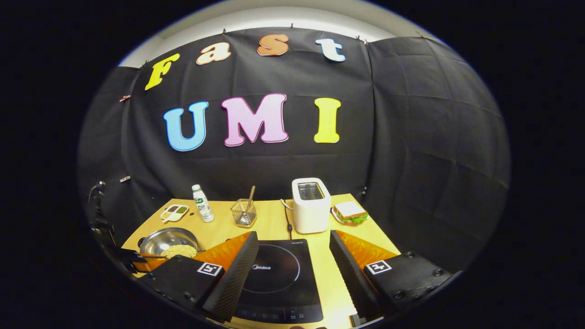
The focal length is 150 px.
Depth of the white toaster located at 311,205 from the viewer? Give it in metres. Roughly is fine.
around 0.47 m
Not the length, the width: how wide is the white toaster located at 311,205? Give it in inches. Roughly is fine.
around 5 in
